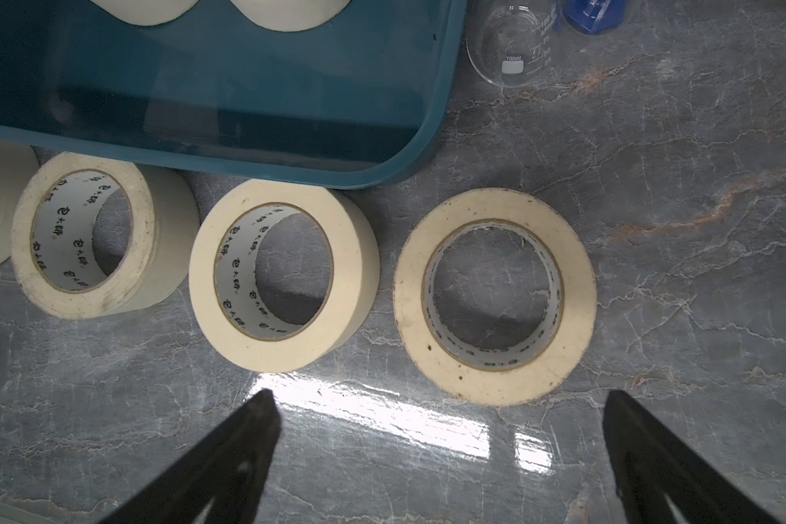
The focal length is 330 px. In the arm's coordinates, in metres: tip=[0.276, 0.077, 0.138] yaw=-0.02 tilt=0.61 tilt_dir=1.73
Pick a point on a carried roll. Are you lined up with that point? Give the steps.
Carried roll: at (65, 283)
Going straight down, the gripper lands at: (462, 330)
Error right in the image ≈ -0.277 m
Error up in the image ≈ 0.027 m
Image right, in the arm's axes = (cos(yaw), sin(yaw)) = (cos(-0.02), sin(-0.02)) = (1.000, -0.020)
Image up, in the arm's axes = (-sin(yaw), cos(yaw)) = (0.020, 1.000)
Move = error right × image right + error up × image up = -0.277 × (1.000, -0.020) + 0.027 × (0.020, 1.000) = (-0.276, 0.033) m
Goal = tip + move = (0.276, 0.077) + (-0.276, 0.033) = (0.000, 0.110) m
Distance to move = √((-0.276)² + 0.033²) = 0.278 m
Lined up (within 0.02 m)? 0.278 ≥ 0.02, so no
